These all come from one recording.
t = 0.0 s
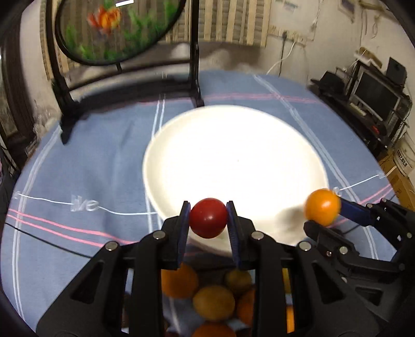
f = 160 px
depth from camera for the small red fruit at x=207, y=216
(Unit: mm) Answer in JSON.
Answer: {"value_mm": 105}
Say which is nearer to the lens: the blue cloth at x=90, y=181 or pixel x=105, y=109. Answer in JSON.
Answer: {"value": "blue cloth at x=90, y=181"}
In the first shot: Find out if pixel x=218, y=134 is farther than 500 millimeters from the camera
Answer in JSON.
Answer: {"value": false}
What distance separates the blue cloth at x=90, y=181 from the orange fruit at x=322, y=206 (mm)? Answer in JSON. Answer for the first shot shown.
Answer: {"value_mm": 286}
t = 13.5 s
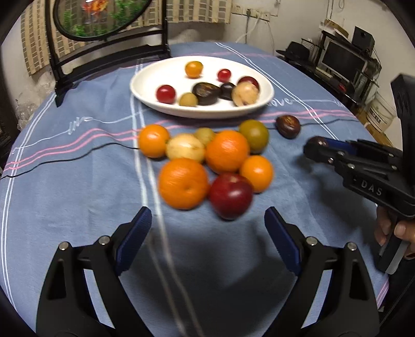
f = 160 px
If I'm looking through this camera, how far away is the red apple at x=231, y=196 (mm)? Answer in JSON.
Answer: {"value_mm": 118}
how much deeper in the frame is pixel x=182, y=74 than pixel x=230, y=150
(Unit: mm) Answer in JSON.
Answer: {"value_mm": 159}
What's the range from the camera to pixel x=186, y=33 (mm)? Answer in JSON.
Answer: {"value_mm": 796}
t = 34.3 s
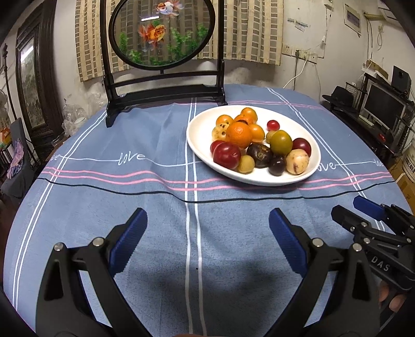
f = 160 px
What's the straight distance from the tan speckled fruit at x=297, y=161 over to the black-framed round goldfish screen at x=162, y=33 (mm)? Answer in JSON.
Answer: {"value_mm": 443}
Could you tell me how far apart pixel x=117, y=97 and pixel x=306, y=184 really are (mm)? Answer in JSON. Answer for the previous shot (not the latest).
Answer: {"value_mm": 337}
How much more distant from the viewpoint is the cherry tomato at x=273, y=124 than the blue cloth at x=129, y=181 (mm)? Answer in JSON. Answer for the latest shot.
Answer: {"value_mm": 83}
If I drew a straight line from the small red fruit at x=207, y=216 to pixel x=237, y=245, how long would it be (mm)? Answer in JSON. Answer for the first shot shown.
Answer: {"value_mm": 37}
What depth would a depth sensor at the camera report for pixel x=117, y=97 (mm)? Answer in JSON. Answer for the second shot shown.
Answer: {"value_mm": 248}
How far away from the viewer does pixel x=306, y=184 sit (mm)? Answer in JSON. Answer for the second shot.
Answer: {"value_mm": 164}
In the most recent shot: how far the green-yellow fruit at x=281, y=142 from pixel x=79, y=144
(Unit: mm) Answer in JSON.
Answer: {"value_mm": 444}
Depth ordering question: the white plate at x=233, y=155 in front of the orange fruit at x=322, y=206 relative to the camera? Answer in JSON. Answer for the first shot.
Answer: {"value": false}
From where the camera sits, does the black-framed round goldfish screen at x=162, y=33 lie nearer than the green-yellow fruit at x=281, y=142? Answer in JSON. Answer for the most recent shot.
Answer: {"value": false}
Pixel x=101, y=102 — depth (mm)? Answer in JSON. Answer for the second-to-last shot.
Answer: {"value_mm": 242}
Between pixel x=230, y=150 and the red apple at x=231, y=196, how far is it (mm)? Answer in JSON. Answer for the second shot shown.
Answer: {"value_mm": 45}
